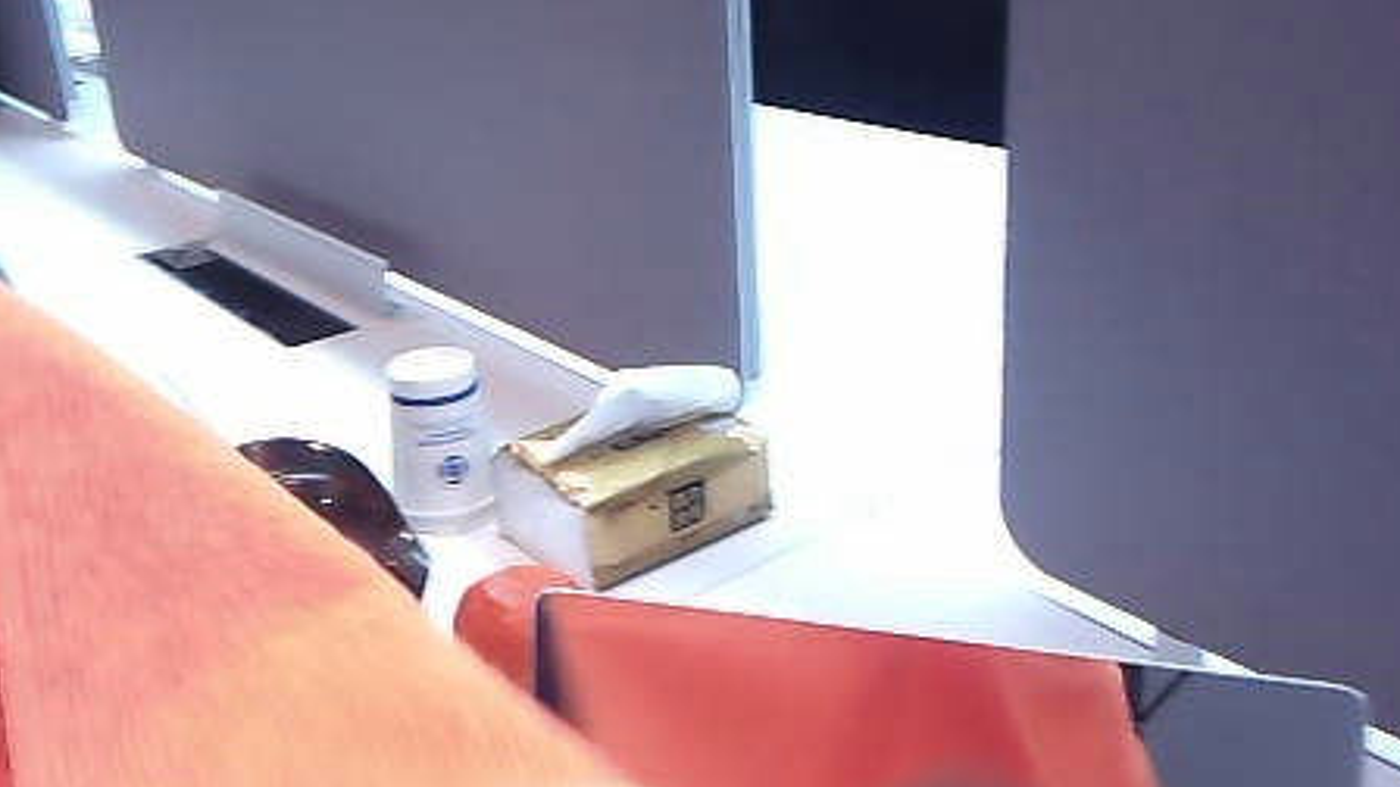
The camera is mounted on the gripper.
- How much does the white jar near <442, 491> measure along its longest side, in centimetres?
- 11 cm.
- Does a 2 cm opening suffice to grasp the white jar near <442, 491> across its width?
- No.
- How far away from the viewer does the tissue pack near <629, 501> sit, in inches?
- 31 in.
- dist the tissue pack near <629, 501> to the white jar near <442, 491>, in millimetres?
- 134 mm.
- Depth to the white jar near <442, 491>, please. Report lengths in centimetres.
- 85 cm.
